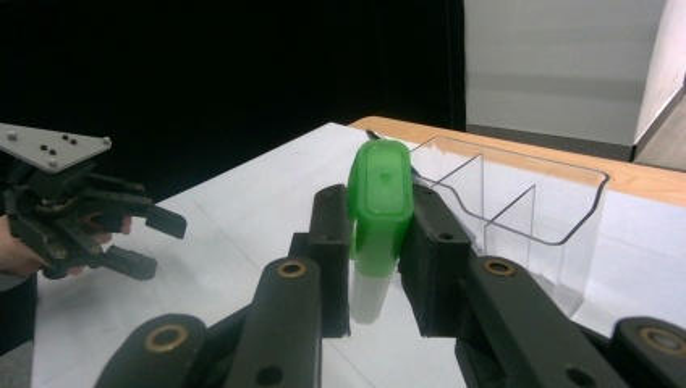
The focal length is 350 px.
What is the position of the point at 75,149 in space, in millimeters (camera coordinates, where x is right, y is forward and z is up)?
(-224, 292, 37)

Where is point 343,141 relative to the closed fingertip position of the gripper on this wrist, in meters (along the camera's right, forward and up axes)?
(-0.006, 0.482, 0.094)

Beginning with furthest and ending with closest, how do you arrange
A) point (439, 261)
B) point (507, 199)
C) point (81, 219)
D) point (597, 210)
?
1. point (81, 219)
2. point (507, 199)
3. point (597, 210)
4. point (439, 261)

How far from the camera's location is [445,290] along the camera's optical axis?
0.252 ft

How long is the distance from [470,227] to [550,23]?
1.58m

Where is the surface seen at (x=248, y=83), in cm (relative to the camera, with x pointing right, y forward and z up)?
(-30.3, 113.5, 35.6)

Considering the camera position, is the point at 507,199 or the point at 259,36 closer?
the point at 507,199

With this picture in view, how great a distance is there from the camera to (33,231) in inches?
10.85

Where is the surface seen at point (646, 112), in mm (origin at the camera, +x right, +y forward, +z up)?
(1207, 1385, 322)

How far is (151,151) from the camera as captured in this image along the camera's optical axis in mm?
998

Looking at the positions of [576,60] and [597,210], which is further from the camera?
[576,60]

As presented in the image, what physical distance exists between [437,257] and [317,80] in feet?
4.32

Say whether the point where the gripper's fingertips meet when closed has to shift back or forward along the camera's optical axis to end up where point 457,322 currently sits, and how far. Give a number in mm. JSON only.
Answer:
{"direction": "back", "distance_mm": 34}

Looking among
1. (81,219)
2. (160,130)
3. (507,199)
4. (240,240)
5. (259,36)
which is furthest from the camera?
(259,36)

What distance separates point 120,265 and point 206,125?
2.839ft

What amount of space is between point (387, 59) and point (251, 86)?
0.65m

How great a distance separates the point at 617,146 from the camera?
56.84 inches

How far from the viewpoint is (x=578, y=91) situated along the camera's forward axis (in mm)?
1456

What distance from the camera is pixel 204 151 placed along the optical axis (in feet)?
3.60

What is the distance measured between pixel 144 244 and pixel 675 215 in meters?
0.55

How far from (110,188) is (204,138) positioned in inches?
31.16

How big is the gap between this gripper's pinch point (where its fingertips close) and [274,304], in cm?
5.7

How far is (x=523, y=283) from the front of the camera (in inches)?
2.62

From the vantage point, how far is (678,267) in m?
0.26

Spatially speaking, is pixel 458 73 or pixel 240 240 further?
pixel 458 73

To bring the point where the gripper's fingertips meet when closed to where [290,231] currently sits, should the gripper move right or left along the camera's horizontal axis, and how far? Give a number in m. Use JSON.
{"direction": "left", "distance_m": 0.068}

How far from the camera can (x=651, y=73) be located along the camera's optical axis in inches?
50.39
